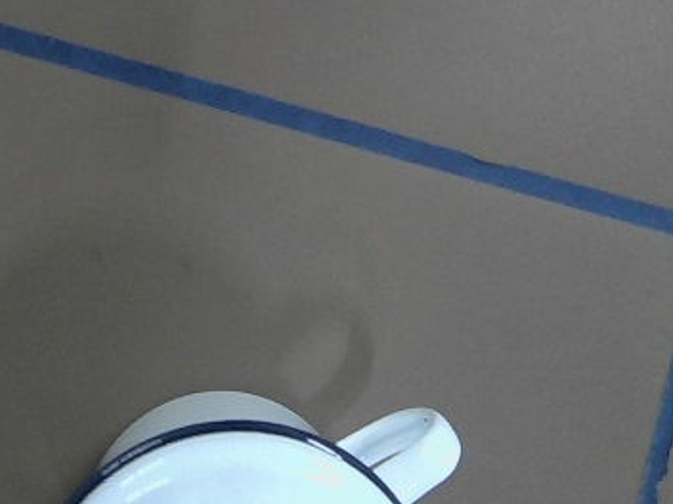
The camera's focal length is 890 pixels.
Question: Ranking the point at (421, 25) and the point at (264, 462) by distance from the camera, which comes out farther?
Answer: point at (421, 25)

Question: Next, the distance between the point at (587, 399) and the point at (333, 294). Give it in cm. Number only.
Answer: 10.8

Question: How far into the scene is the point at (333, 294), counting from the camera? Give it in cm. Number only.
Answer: 34.1

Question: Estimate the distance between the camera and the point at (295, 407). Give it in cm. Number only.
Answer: 33.9

